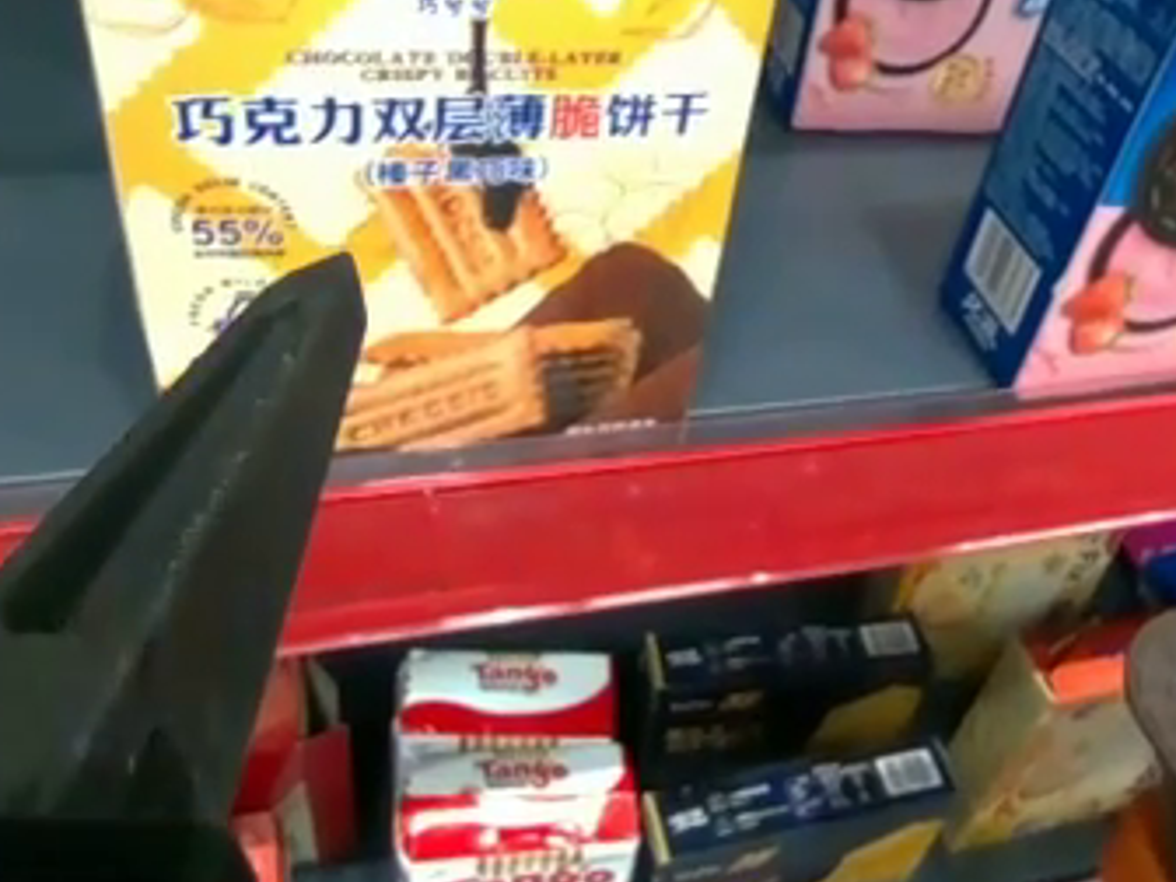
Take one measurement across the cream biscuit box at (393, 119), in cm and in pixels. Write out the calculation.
Physical span ≈ 11.5 cm
Edge pixels: (103, 99), (741, 143)
Span in pixels = √((741 - 103)² + (143 - 99)²) = 640 px
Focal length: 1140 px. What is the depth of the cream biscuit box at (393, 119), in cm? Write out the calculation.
Distance = focal length · physical span / span in pixels = 1140 · 11.5 / 640 = 20.5 cm
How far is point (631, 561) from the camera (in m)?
0.294
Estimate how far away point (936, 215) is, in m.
0.392
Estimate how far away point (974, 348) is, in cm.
33.7
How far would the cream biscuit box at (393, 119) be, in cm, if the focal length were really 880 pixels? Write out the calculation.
Distance = focal length · physical span / span in pixels = 880 · 11.5 / 640 = 15.8 cm
